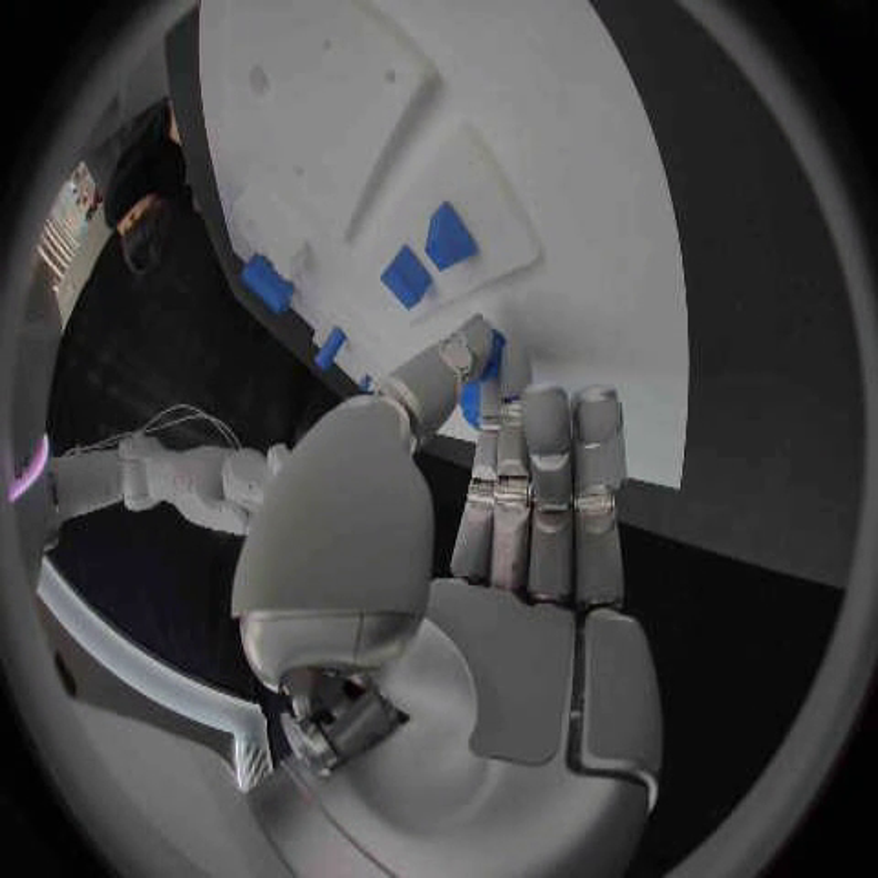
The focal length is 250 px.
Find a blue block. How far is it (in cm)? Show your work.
Position in the image: (449, 242)
Edges: (432, 216), (460, 261)
Apparent span = sqrt((460 - 432)^2 + (261 - 216)^2) = 53 px
Actual span ≈ 1.9 cm
Distance = focal length * actual span / apparent span = 250 * 1.9 / 53 = 9.0 cm
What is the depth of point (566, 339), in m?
0.12
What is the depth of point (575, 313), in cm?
10.3
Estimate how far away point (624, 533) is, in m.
0.45
